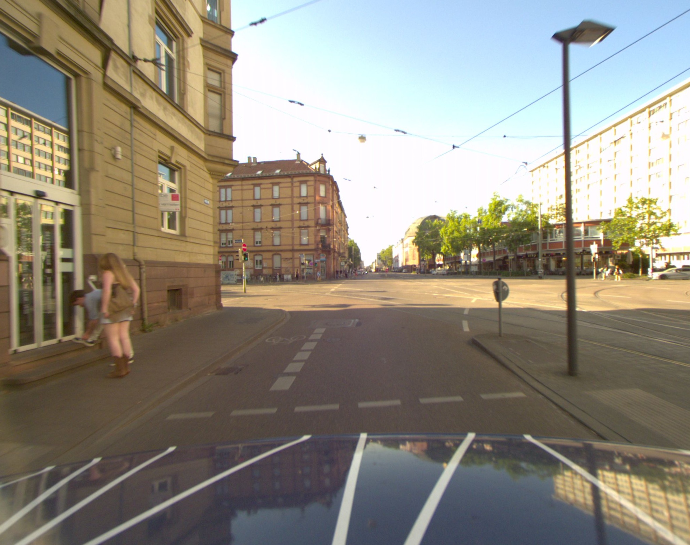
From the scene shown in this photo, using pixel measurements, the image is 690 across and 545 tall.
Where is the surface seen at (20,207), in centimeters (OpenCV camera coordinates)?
(-449, -90, 471)

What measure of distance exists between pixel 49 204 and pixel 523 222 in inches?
2153

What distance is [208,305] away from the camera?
37.4 feet

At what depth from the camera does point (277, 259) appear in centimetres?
5169

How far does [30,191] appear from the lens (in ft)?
15.9

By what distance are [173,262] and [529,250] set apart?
5011cm

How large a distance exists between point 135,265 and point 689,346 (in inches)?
520

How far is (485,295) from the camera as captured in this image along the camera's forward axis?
2273cm

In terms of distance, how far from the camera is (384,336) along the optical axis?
8.65 meters

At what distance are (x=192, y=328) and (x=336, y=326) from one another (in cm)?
403

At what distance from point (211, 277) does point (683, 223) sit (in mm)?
87680

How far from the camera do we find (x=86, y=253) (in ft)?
18.2

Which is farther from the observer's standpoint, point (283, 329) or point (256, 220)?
point (256, 220)

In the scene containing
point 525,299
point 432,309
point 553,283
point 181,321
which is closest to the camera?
point 181,321

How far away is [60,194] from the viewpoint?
543cm

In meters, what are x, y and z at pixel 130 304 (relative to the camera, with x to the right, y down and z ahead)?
(-3.12, 0.47, 4.85)

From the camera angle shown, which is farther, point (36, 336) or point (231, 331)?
point (231, 331)

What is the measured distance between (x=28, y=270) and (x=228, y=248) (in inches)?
1987

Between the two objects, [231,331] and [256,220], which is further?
[256,220]

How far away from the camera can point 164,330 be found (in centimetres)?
880

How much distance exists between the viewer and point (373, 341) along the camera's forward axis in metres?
8.06

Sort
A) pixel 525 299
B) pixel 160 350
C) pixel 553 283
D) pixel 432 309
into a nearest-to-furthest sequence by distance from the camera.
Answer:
1. pixel 160 350
2. pixel 432 309
3. pixel 525 299
4. pixel 553 283

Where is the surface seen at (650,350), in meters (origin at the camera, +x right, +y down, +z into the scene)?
(6.87, 1.75, 6.75)
